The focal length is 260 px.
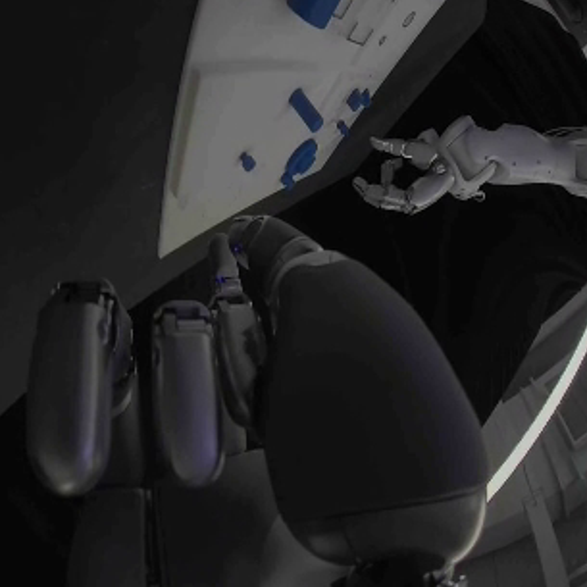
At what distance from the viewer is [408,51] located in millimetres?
342

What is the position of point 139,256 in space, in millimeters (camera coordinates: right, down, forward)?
(-172, -33, 258)

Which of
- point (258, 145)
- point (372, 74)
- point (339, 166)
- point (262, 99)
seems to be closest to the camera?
point (262, 99)

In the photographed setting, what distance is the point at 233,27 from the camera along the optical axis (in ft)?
0.421

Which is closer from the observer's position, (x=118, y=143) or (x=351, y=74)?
(x=118, y=143)

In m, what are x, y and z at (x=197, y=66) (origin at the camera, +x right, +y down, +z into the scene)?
(-0.060, -0.116, 0.133)

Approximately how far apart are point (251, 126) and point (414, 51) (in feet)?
1.218

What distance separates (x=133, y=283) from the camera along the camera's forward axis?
0.289 m

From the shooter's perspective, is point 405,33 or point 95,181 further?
point 405,33

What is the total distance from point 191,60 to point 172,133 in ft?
0.172

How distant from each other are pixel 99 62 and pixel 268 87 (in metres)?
0.135

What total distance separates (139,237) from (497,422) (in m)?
3.918

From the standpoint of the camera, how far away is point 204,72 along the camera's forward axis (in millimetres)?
134

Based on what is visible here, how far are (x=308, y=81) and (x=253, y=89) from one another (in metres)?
0.079

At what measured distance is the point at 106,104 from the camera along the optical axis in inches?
4.24

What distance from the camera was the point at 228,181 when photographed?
0.265 m

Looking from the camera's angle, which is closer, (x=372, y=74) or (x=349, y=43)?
(x=349, y=43)

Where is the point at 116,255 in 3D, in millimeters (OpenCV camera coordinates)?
(-174, -31, 218)

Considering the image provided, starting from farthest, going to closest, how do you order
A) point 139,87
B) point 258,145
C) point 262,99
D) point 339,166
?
1. point 339,166
2. point 258,145
3. point 262,99
4. point 139,87

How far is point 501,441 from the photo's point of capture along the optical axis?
8.290 ft

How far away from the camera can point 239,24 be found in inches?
5.06

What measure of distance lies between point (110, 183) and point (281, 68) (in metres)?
0.155

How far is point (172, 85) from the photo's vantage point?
0.136m
